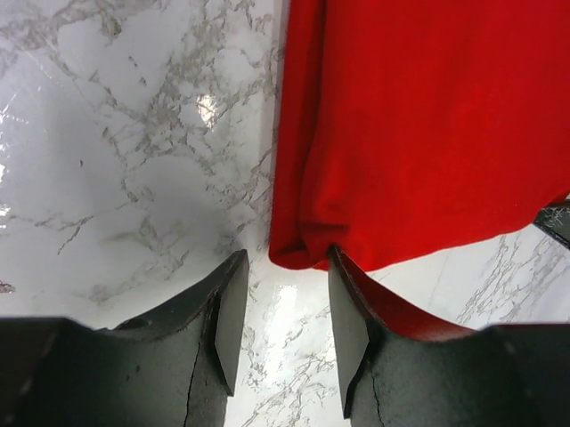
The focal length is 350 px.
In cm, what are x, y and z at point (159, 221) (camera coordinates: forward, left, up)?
(12.7, 4.7, -0.3)

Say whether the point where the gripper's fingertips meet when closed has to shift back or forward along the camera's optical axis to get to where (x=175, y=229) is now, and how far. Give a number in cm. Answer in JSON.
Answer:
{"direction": "back", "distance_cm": 1.8}

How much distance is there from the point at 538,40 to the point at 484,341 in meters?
0.188

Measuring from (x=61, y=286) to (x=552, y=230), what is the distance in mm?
295

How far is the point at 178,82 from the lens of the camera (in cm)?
11.0

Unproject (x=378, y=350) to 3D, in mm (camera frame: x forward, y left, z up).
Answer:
(64, -16, -25)

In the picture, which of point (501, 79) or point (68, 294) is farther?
point (501, 79)

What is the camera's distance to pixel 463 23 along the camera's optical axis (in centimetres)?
13.9

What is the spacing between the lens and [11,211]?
0.338 feet

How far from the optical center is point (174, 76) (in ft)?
0.356

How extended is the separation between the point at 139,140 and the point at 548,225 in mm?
270

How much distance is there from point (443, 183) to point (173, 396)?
0.158 metres

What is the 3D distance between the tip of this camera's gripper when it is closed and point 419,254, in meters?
0.089

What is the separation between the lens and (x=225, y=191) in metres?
0.134

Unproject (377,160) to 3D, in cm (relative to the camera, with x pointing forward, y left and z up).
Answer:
(14.6, -3.7, 2.3)

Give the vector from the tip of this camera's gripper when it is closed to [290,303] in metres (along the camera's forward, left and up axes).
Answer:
(0.030, -0.002, -0.027)

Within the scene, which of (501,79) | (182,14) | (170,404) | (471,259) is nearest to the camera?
(170,404)

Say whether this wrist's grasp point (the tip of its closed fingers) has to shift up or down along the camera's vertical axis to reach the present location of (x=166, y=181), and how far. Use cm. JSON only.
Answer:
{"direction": "up", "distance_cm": 3.0}

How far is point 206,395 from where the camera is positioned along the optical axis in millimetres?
78

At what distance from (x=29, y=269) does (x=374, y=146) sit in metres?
0.132

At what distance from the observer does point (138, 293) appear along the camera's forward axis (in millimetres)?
135

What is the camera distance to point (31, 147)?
9.9 cm

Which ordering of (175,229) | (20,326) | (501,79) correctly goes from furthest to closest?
(501,79) → (175,229) → (20,326)

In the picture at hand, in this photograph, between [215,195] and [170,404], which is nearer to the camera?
[170,404]

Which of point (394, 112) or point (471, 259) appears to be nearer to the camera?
point (394, 112)

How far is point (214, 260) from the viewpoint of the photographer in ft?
0.477

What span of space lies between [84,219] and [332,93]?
9.5cm
